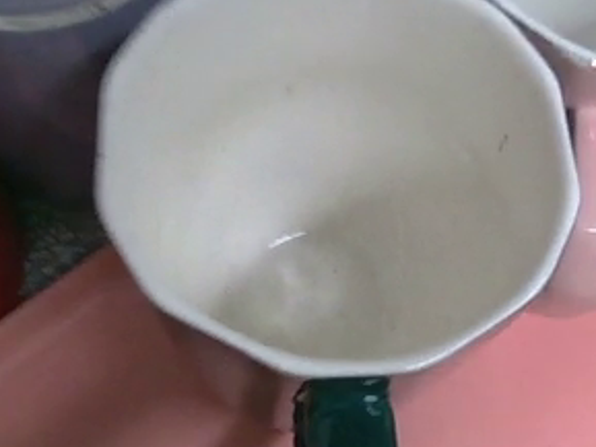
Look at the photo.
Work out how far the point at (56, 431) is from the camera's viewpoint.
around 0.226 m
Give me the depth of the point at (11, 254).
around 0.237 m
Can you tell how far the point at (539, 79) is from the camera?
around 0.145 m
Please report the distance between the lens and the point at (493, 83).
around 0.154 m
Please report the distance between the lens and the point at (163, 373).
around 0.234 m
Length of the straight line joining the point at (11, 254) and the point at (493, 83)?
around 0.152 m
